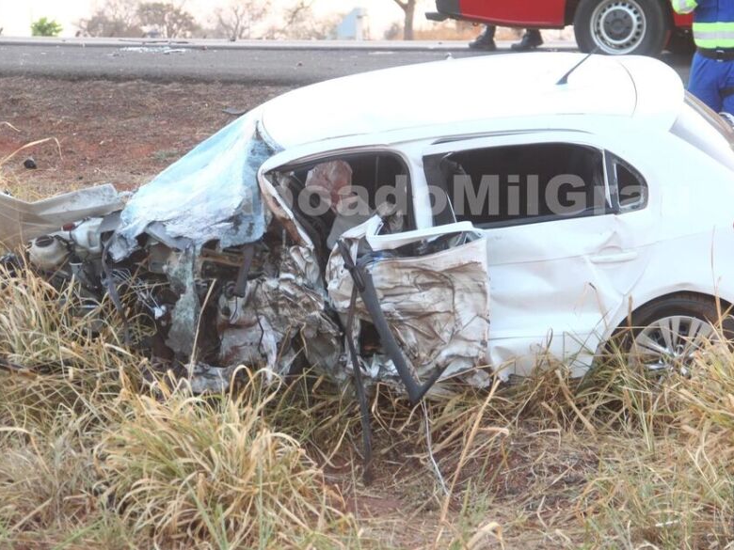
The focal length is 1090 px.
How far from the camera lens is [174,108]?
438 inches

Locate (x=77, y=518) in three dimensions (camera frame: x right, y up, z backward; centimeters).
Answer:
(-114, -96, -429)

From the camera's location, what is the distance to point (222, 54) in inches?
552

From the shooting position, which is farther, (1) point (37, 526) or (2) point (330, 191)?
(2) point (330, 191)

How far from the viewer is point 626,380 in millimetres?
4923

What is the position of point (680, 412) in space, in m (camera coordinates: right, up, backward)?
(1.35, -0.59, -4.69)

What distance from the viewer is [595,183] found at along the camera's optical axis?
5.01 meters

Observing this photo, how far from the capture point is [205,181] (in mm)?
5367

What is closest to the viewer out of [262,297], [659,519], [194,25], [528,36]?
[659,519]

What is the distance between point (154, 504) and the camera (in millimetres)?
4152

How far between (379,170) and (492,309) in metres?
0.85

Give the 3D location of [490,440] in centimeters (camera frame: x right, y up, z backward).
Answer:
(54, -72, -475)

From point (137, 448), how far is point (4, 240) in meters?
2.03

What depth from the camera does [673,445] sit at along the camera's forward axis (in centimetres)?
461

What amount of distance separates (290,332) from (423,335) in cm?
60

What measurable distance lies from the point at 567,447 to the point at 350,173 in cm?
161

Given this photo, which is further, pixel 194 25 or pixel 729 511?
pixel 194 25

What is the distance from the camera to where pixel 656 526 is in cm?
400

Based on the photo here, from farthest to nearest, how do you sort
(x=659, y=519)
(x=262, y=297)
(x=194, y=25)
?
(x=194, y=25) > (x=262, y=297) > (x=659, y=519)

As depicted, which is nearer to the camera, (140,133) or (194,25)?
(140,133)

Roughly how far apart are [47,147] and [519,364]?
6.55m

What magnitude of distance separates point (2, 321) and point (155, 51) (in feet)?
30.9

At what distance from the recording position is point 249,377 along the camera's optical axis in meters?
4.85
